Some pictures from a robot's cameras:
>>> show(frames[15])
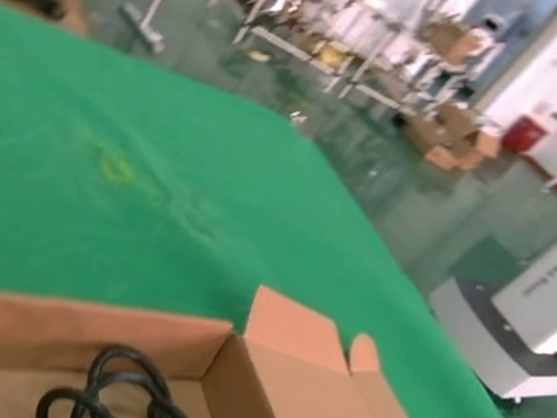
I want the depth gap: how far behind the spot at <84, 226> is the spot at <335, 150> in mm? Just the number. 3358
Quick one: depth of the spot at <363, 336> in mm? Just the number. 526
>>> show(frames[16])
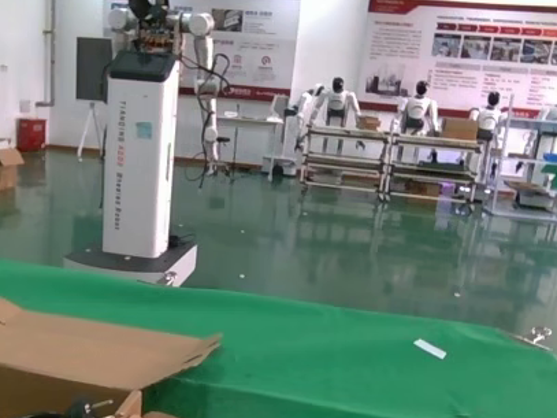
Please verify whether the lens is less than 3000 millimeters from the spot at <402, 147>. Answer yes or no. no
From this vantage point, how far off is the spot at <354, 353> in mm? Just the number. 636
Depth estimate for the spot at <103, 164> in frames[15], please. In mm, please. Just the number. 518
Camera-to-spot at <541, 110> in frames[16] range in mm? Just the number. 6408
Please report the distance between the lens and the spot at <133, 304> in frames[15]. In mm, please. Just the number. 399
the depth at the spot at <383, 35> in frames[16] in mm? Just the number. 6487
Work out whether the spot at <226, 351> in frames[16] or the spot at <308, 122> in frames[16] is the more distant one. spot at <308, 122> in frames[16]
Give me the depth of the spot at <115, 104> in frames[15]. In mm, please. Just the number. 621
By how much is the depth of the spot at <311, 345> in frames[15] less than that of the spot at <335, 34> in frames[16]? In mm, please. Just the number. 6056
